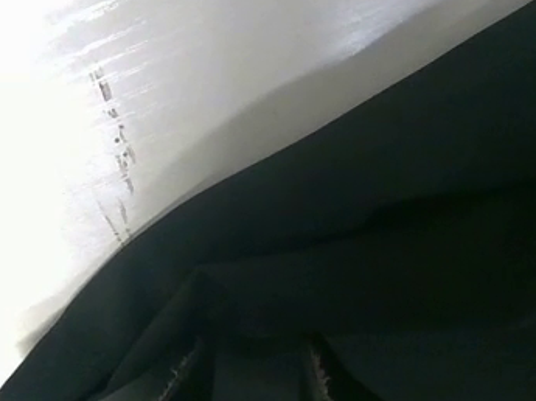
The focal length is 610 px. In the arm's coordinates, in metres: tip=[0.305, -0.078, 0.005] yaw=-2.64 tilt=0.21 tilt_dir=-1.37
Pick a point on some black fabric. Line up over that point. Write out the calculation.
Black fabric: at (524, 241)
Spot straight below the gripper: (253, 330)
Offset right in the picture ≈ 0.055 m
Offset up in the picture ≈ 0.034 m
Picture right, in the arm's axes = (cos(yaw), sin(yaw)) = (cos(-2.64), sin(-2.64)) = (-0.877, -0.481)
Picture up, in the arm's axes = (-sin(yaw), cos(yaw)) = (0.481, -0.877)
Move = offset right × picture right + offset up × picture up = 0.055 × (-0.877, -0.481) + 0.034 × (0.481, -0.877) = (-0.032, -0.056) m
Target = tip + move = (0.305, -0.078) + (-0.032, -0.056) = (0.273, -0.134) m
Length of the move = √((-0.032)² + (-0.056)²) = 0.064 m
Lined up already (within 0.02 m)? 0.064 ≥ 0.02, so no
